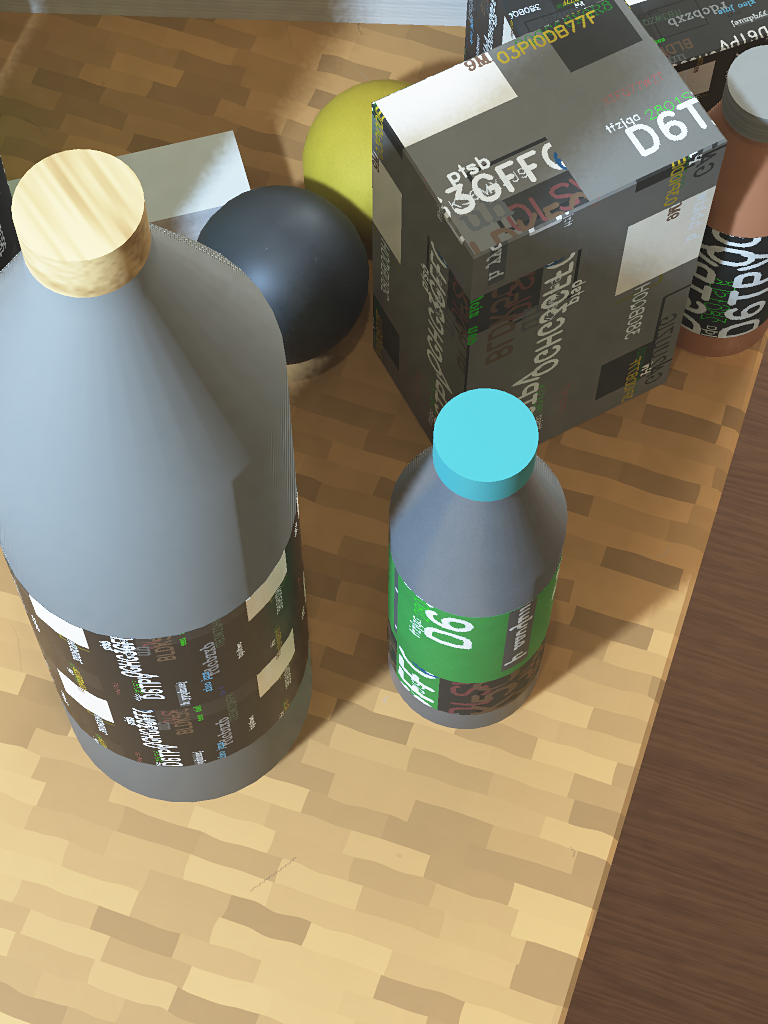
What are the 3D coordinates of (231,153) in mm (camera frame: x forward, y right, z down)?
(829, -59, -138)

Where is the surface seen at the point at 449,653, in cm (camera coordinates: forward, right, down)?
(69.6, 2.1, 4.6)

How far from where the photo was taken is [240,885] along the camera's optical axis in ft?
2.42

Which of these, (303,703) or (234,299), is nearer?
(234,299)

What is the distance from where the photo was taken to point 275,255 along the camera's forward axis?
30.20 inches

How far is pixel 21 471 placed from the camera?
0.54 metres

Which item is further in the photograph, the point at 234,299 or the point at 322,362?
the point at 322,362

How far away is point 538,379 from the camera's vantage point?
75.7cm

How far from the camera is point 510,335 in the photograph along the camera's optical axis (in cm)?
71.5

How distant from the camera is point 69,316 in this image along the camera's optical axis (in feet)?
1.64

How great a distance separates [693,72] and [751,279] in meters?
0.08

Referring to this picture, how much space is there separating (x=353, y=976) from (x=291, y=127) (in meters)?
0.34

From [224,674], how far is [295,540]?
0.05 m

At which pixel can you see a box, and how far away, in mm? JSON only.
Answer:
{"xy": [540, 220], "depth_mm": 661}

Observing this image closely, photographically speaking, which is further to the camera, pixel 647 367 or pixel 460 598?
pixel 647 367

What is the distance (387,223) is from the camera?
0.73 meters

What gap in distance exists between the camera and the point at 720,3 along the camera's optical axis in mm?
788

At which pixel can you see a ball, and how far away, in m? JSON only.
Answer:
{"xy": [296, 263], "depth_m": 0.768}

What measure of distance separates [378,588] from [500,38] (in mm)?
213
